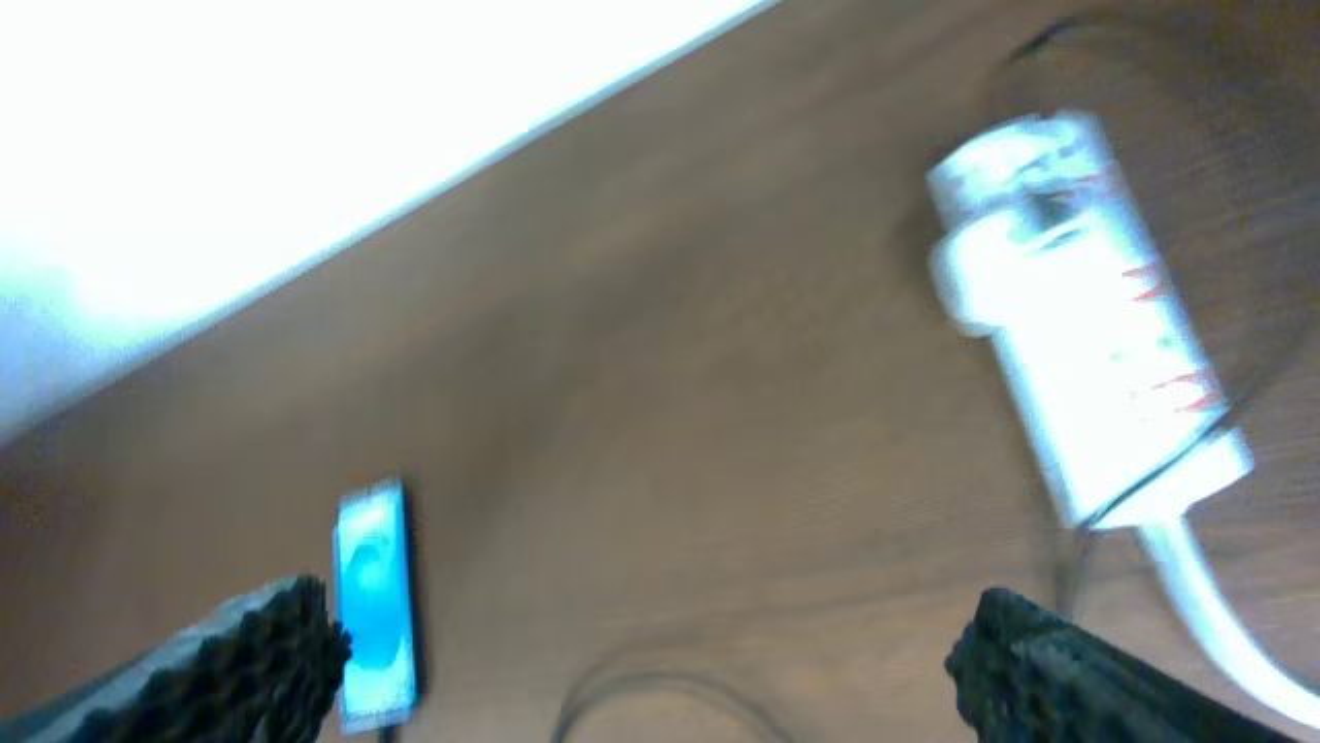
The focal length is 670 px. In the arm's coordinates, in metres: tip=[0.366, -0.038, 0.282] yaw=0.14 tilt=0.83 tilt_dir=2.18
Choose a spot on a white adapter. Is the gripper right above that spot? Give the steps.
White adapter: pixel (1046, 267)
Spot straight below the gripper: (903, 586)
Error right in the picture ~ 0.082 m
Error up in the picture ~ 0.142 m
Picture right, in the arm's axes = (cos(yaw), sin(yaw)) = (cos(0.14), sin(0.14)) = (0.990, 0.140)
Picture up, in the arm's axes = (-sin(yaw), cos(yaw)) = (-0.140, 0.990)
Move = error right * picture right + error up * picture up = 0.082 * (0.990, 0.140) + 0.142 * (-0.140, 0.990) = (0.061, 0.152) m
Target = tip + move = (0.366, -0.038) + (0.061, 0.152) = (0.427, 0.114) m
Distance to move = sqrt(0.061**2 + 0.152**2) = 0.164 m
Lined up (within 0.02 m)? 0.164 >= 0.02, so no
